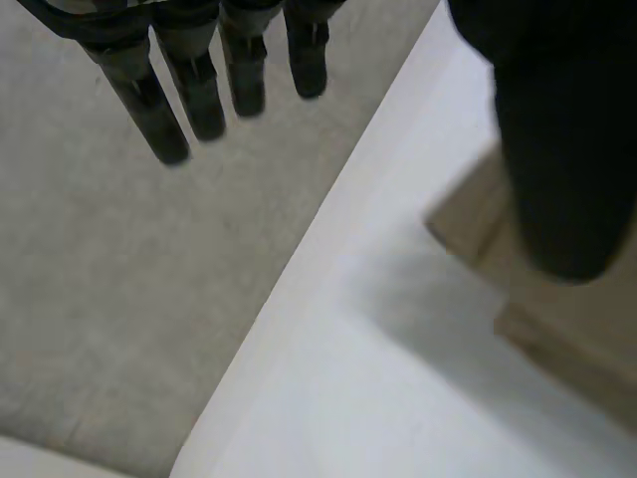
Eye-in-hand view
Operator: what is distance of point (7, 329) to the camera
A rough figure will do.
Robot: 471 millimeters
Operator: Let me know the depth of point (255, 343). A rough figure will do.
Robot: 492 millimeters
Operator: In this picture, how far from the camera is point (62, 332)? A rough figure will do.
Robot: 489 millimeters
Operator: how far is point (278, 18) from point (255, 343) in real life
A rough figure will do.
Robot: 427 millimeters
